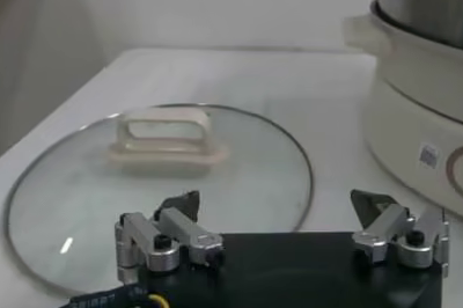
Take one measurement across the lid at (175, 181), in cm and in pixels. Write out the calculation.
Real span ≈ 28.3 cm
Endpoints: (6, 235), (296, 143)
Span in the image = √((296 - 6)² + (235 - 143)²) = 304 px
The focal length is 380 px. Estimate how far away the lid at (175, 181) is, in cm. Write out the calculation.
Depth = focal length × real span / span in the image = 380 × 28.3 / 304 = 35.4 cm
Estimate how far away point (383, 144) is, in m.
0.372
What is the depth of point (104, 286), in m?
0.270
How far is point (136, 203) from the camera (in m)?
0.344
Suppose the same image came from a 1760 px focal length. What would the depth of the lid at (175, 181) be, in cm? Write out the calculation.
Depth = focal length × real span / span in the image = 1760 × 28.3 / 304 = 163.8 cm
